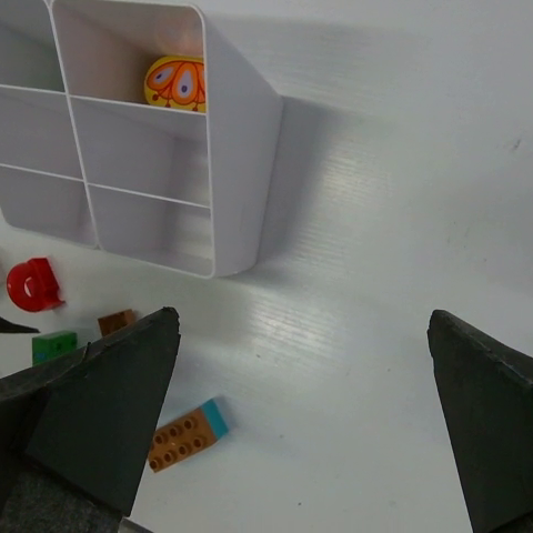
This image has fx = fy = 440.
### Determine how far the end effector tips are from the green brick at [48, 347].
337mm.

